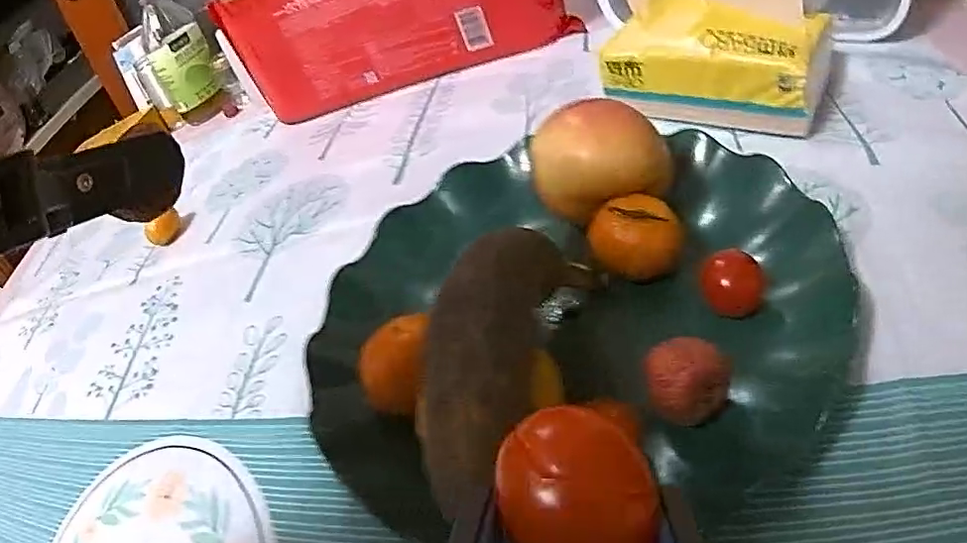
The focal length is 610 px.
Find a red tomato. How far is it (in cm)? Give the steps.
Location: (576, 497)
Endpoints: (496, 500), (660, 494)
Apparent size = √((660 − 496)² + (500 − 494)²) = 164 px
Actual size ≈ 3.0 cm
Distance = focal length × actual size / apparent size = 610 × 3.0 / 164 = 11.2 cm
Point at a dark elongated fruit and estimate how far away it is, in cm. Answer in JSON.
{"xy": [482, 356], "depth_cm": 17.0}
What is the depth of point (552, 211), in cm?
28.9
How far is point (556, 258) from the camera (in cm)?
23.2
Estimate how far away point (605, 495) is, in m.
0.10
